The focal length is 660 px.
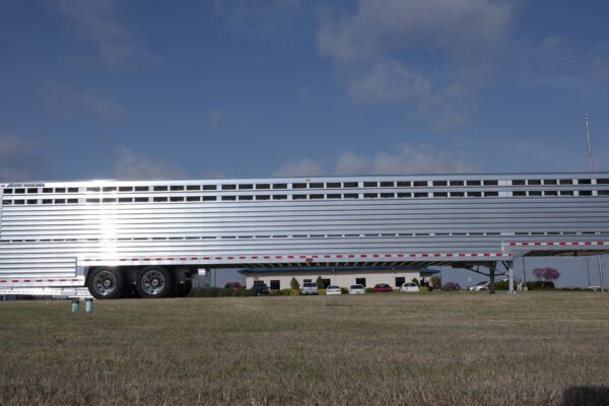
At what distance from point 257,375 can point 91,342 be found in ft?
14.3

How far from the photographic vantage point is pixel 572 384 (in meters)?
5.59

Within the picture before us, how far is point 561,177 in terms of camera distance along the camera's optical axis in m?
31.0

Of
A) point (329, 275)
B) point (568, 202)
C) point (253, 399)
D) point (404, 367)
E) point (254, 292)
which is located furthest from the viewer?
point (329, 275)

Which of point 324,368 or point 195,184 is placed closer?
point 324,368

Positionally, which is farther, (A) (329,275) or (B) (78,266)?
(A) (329,275)

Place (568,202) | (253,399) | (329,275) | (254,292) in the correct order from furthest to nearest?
(329,275)
(254,292)
(568,202)
(253,399)

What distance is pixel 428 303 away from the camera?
71.9ft

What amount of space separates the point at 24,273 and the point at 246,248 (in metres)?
10.2

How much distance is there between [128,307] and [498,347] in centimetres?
1572

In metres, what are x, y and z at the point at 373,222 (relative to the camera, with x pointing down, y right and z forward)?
(0.93, 3.20, 30.89)

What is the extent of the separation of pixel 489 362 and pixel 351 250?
2390cm

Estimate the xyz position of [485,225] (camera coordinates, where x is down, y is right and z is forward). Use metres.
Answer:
(1.07, 8.46, 30.83)

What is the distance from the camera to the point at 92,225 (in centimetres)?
3102

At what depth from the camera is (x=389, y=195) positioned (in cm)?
3111

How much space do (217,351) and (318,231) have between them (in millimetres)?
22736

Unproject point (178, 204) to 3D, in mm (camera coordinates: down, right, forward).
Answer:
(72, -5972, 31219)

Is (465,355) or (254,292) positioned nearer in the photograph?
(465,355)

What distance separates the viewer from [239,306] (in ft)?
73.1

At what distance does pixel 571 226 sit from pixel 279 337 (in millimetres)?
23975

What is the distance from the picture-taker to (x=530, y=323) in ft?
44.0

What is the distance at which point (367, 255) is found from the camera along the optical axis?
3080 centimetres

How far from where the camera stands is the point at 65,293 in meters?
32.0
